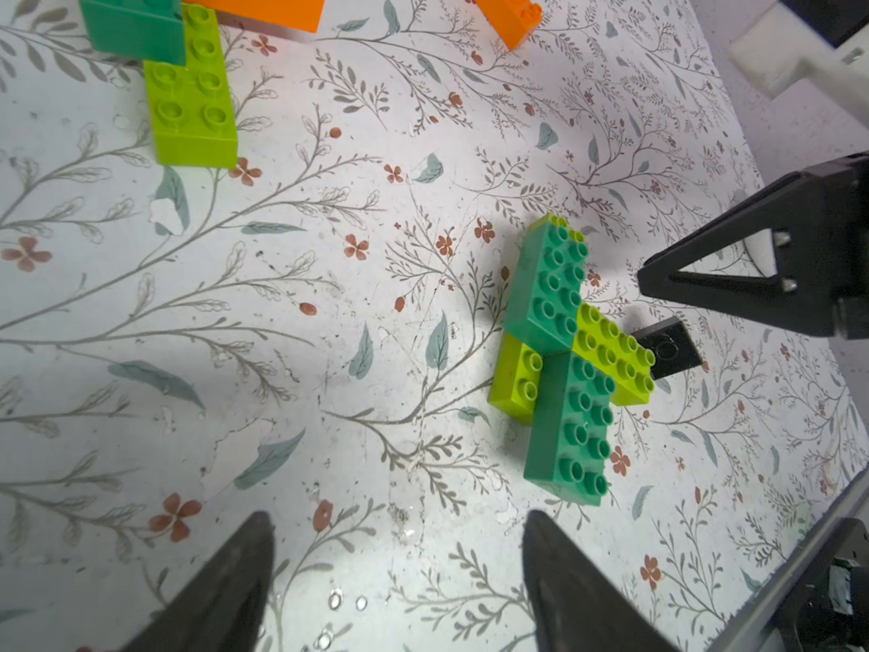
Tell me which way, left or right, the TCP should go for the small black lego near 666,353.
1) right
2) left
-> 1
fingertips to the small black lego near 666,353, forward component along the approach axis only?
1) 9.9 in
2) 6.3 in
-> 2
